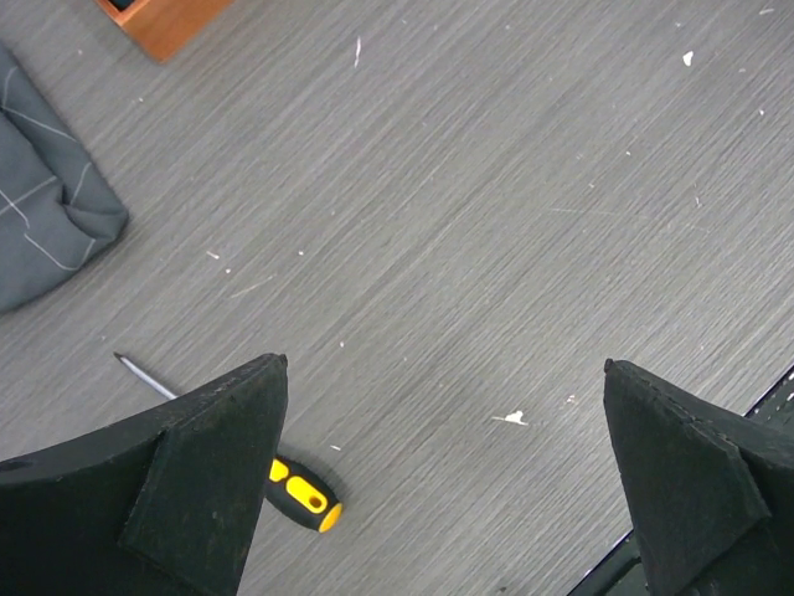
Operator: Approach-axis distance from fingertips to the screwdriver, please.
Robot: Approximately 3.7 centimetres
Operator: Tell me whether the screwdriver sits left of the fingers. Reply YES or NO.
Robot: YES
